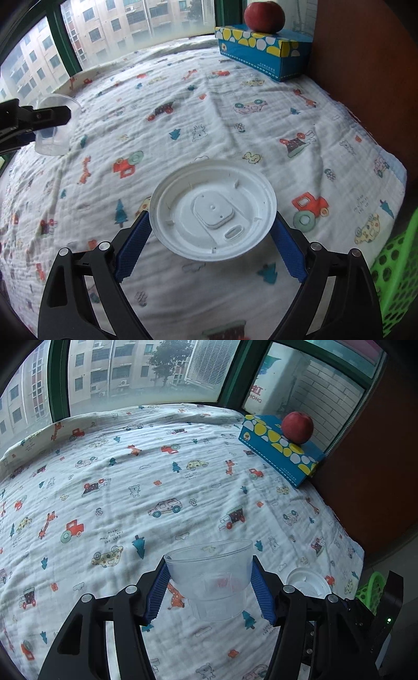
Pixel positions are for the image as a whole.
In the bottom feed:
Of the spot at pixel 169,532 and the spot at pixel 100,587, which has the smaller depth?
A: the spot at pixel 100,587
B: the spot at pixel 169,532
A

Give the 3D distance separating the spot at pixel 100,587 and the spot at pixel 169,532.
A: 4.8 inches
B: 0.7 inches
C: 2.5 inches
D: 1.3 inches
A

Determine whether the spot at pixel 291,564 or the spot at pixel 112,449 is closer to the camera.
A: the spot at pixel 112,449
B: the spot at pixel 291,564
B

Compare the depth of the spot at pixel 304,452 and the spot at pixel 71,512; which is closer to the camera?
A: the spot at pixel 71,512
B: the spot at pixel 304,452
A

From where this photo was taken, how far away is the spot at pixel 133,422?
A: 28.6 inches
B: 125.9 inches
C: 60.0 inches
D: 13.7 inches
D

